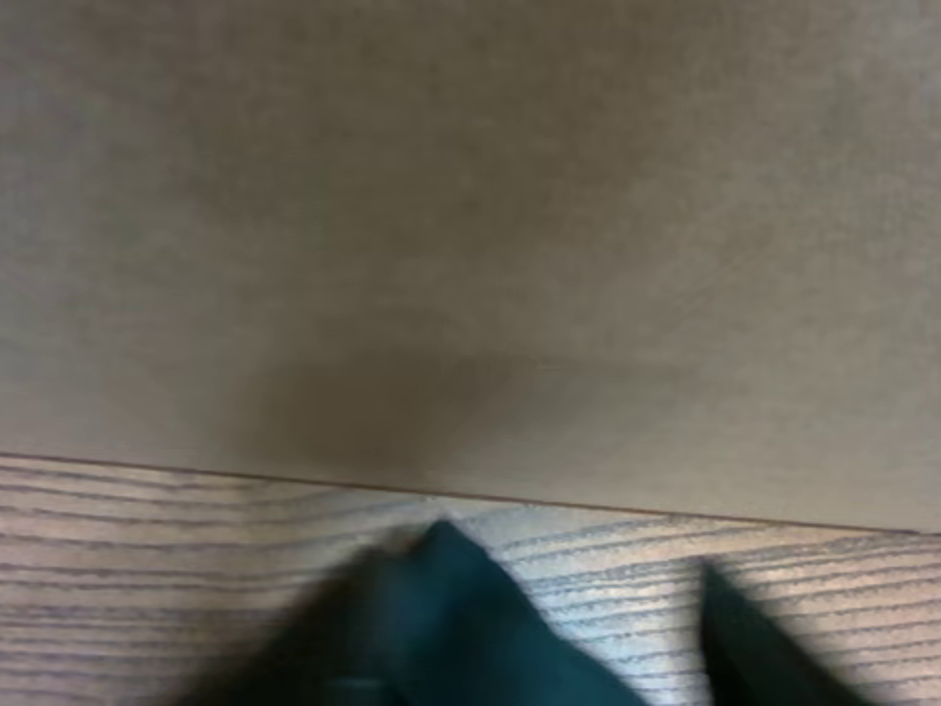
the black garment at (x=422, y=634) alignment move from the gripper's centerline: 3.6 centimeters left and 8.9 centimeters down
